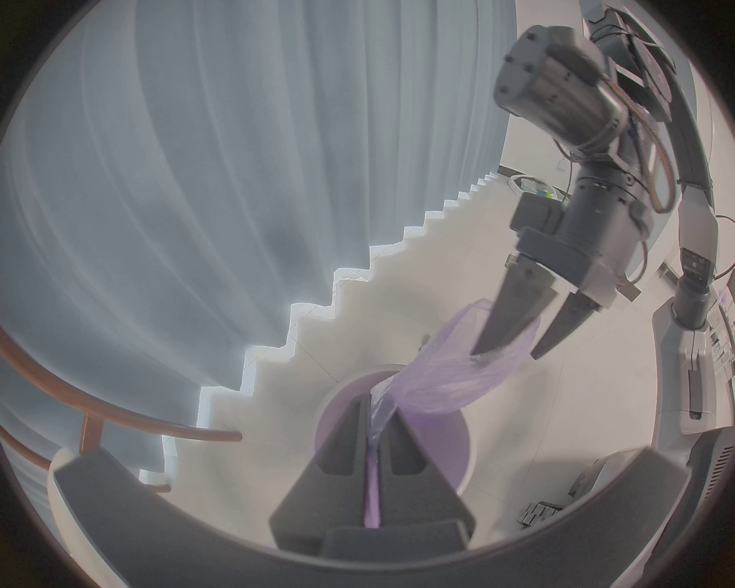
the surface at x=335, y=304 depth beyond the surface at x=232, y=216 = 36cm
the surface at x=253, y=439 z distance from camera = 41cm
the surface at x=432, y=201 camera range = 94cm
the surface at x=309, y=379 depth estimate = 52cm
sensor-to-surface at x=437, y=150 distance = 70cm
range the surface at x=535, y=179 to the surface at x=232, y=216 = 226cm
